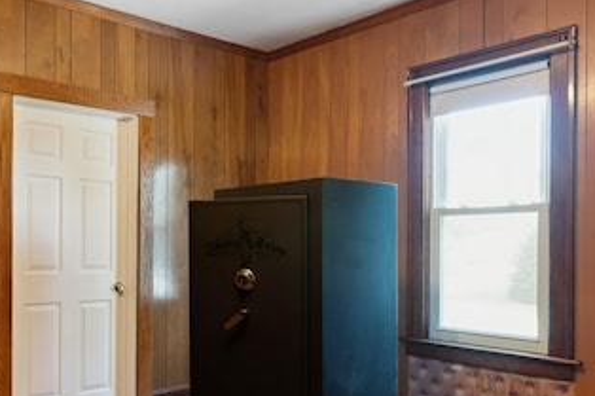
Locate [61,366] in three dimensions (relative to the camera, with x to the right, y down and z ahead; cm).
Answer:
(-146, 104, 353)

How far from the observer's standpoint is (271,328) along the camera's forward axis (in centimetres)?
267

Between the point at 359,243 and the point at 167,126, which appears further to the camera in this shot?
the point at 167,126

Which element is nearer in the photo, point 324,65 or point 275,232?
point 275,232

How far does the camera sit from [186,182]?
4.19 m

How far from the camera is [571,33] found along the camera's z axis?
328 centimetres

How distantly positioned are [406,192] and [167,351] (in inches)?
73.0

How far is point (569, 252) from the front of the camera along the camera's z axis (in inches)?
125

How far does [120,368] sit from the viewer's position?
12.5ft

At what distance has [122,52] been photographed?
3875 millimetres

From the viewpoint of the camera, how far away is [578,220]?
3.17 metres

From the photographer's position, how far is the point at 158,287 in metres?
3.94

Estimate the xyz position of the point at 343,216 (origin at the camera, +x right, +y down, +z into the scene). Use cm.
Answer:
(19, 9, 275)

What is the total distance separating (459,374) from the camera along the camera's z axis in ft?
11.4

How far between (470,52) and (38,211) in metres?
2.62

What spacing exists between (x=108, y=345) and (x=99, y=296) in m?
0.34

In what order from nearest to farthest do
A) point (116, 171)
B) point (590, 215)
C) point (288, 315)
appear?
1. point (288, 315)
2. point (590, 215)
3. point (116, 171)

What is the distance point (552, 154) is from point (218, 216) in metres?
1.70

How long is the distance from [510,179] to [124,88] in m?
2.33

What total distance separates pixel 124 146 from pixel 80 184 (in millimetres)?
398

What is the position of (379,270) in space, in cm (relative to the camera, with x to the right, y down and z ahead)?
(38, 35, 291)

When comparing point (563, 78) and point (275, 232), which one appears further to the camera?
point (563, 78)

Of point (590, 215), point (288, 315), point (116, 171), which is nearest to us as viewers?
point (288, 315)
